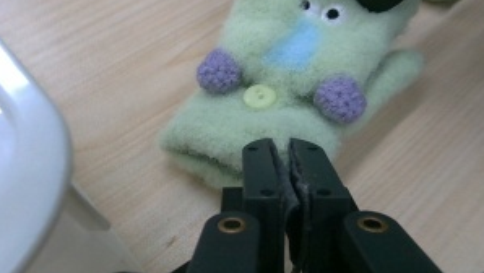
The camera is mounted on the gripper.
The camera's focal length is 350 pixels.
true width of the purple bobble at (338, 96):
1.4 cm
sensor-to-toy at (302, 70) distance:
10.6 cm
the purple bobble at (338, 96) distance from the toy at (302, 70):
1.5 cm
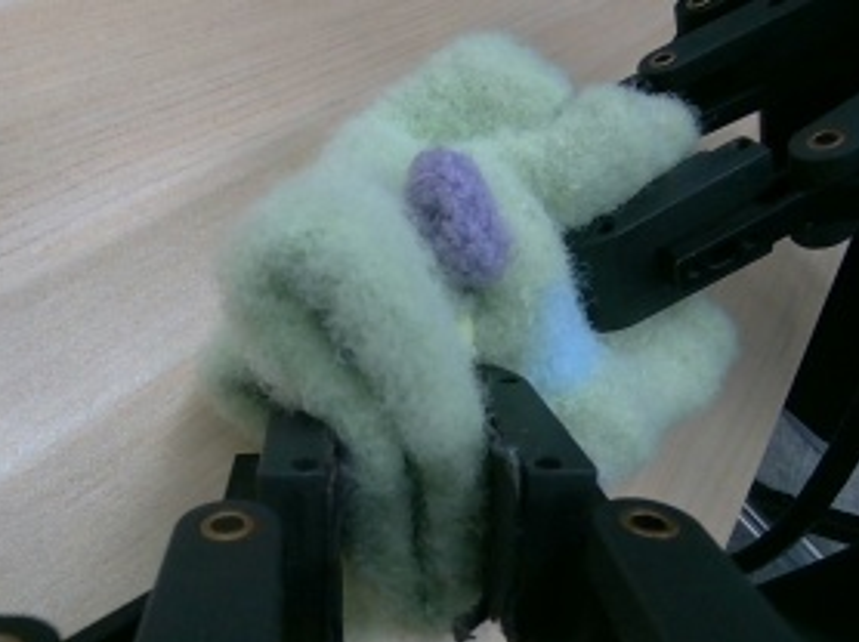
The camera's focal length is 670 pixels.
sensor-to-purple bobble distance:
8.2 cm
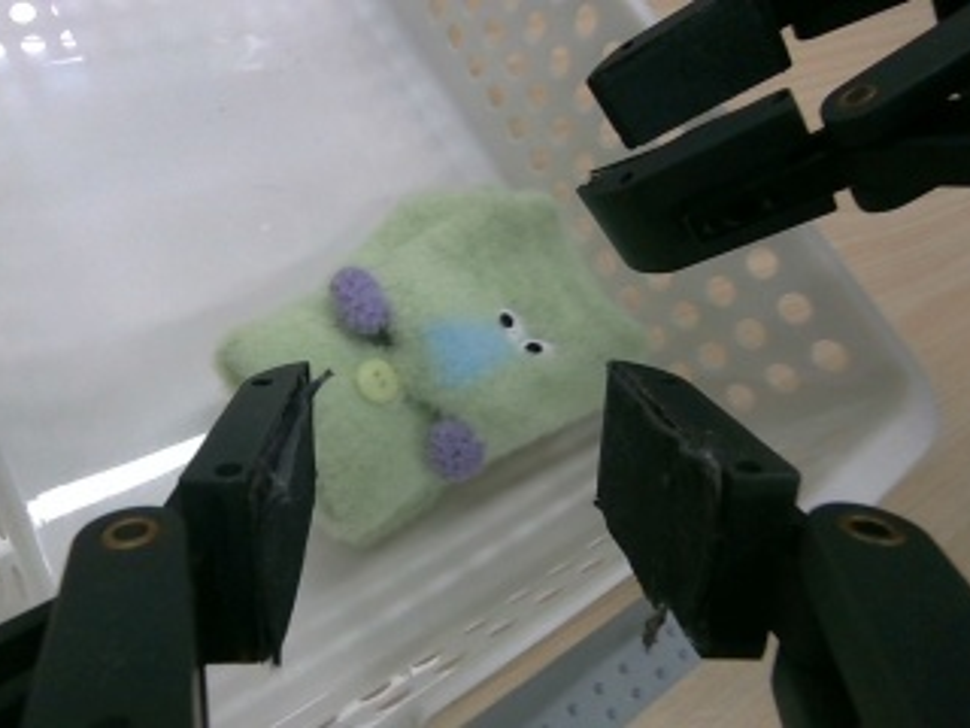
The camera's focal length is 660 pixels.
sensor-to-purple bobble at (456, 447) distance:
16.4 cm
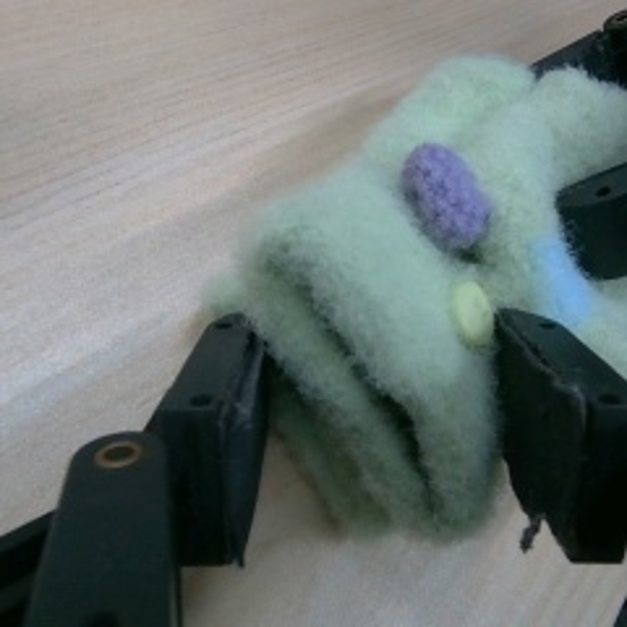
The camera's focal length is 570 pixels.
sensor-to-purple bobble distance:
10.4 cm
